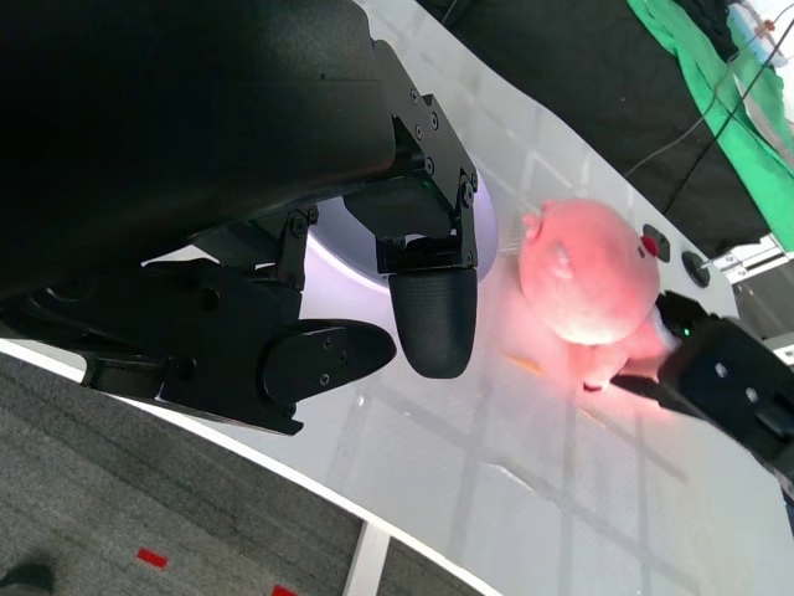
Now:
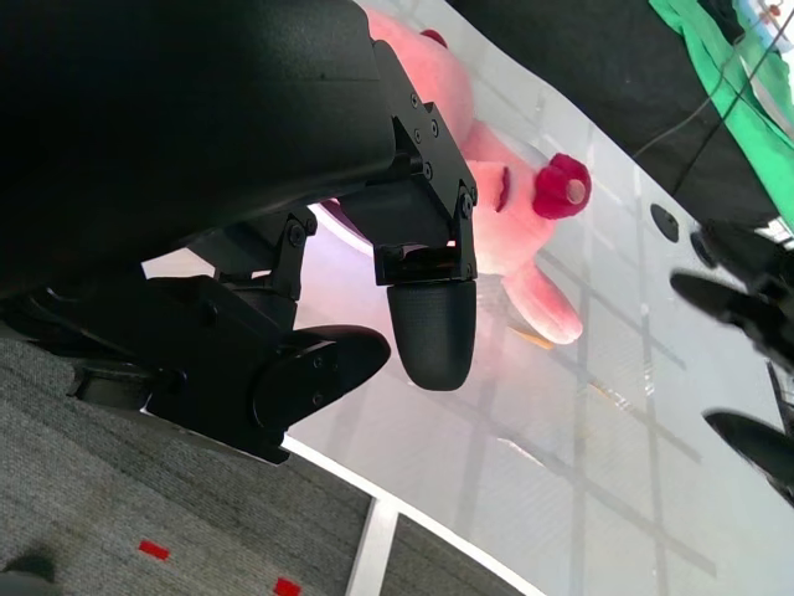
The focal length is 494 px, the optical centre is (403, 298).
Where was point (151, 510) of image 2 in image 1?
[150, 519]
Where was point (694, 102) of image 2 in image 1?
[687, 121]
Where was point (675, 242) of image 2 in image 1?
[666, 262]
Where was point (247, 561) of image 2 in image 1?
[244, 569]
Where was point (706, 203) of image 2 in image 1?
[698, 218]
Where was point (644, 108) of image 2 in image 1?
[639, 126]
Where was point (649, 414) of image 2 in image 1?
[638, 436]
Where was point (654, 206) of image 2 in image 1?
[646, 226]
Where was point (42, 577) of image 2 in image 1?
[42, 588]
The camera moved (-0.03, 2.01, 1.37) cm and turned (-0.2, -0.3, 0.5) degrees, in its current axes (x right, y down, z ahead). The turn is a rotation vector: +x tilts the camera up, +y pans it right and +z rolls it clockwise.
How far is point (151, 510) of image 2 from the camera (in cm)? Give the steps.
Same point in image 1: (150, 519)
Lens distortion: small
With the camera's turn undone = (150, 519) rotated by (0.2, 0.3, -0.5) degrees = (156, 519)
Disparity in y = 519 - 510 = 9 px, too small to triangulate
Depth ~ 80.2 cm
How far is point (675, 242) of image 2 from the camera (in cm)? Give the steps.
Same point in image 1: (666, 262)
Lens distortion: small
With the camera's turn undone = (666, 262) rotated by (0.2, 0.3, -0.5) degrees = (669, 258)
Disparity in y = 258 - 242 = 16 px
Pixels from centre = 258 - 298 = -40 px
Depth = (focal length * move down - pixels from centre * move ahead) / disparity = (494 * 2.01 - (-40) * 1.37) / 16 = (992.94 - (-54.8)) / 16 = 1047.74 / 16 = 65.5 cm
